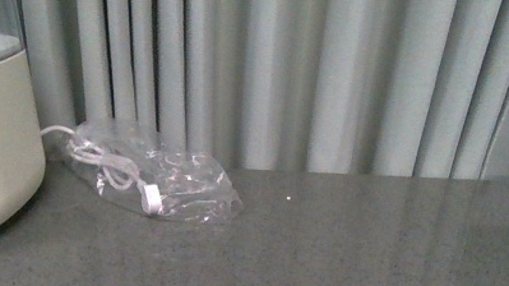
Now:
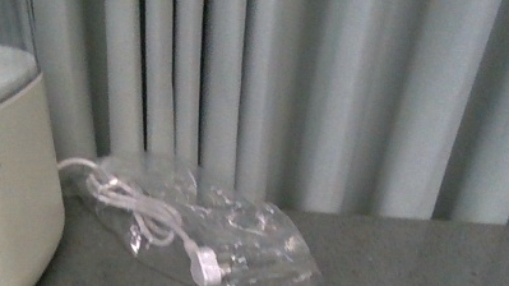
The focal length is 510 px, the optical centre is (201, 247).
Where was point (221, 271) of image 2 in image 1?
[161, 198]
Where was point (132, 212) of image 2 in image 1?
[100, 166]
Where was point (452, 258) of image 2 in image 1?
[355, 197]
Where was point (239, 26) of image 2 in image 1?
[179, 17]
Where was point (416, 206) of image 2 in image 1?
[334, 162]
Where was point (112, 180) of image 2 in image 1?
[86, 143]
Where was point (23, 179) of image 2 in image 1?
[9, 122]
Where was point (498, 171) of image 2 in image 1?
[399, 132]
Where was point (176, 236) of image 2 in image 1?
[133, 181]
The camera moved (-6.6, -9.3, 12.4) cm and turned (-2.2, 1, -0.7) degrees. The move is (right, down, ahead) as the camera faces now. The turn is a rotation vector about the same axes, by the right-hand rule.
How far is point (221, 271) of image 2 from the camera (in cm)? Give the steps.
Match in image 1: (161, 198)
Lens distortion: small
Corrected for the turn = (161, 198) rotated by (2.2, -1, 0.7) degrees = (153, 178)
Parallax in y = 178 - 271 = -93 px
Pixels from centre = 178 - 247 = -69 px
Depth = (focal length * move down - pixels from centre * move ahead) / parallax = (510 * (-9.3) - (-69) * 12.4) / (-93) = (-4743 - (-855.6)) / (-93) = -3887.4 / (-93) = 41.8 cm
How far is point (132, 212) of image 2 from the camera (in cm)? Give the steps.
Match in image 1: (100, 166)
Lens distortion: small
Corrected for the turn = (100, 166) rotated by (2.2, -1, 0.7) degrees = (91, 144)
Parallax in y = 144 - 212 = -68 px
Pixels from centre = 144 - 247 = -103 px
Depth = (focal length * move down - pixels from centre * move ahead) / parallax = (510 * (-9.3) - (-103) * 12.4) / (-68) = (-4743 - (-1277.2)) / (-68) = -3465.8 / (-68) = 51.0 cm
